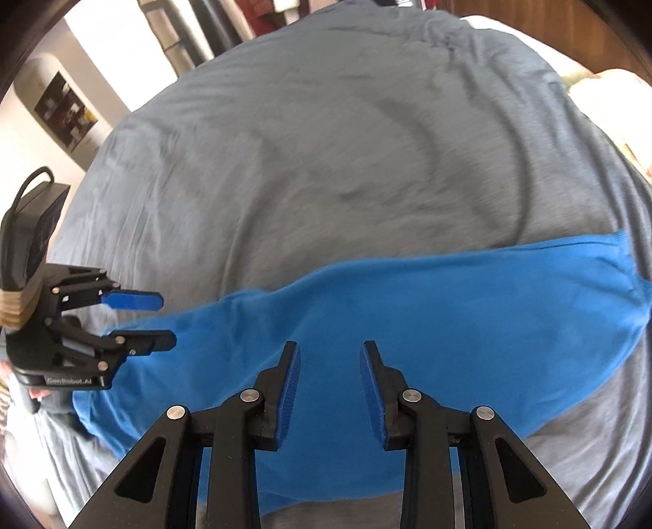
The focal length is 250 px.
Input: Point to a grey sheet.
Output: x=306, y=163
